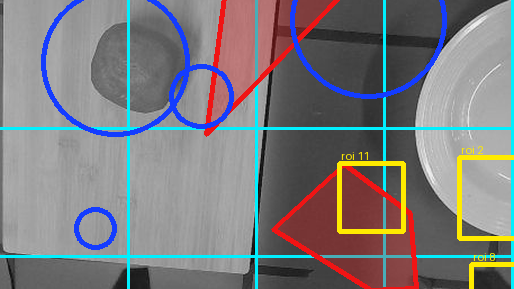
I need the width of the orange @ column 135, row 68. 72mm.
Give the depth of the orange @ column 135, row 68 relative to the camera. 413mm.
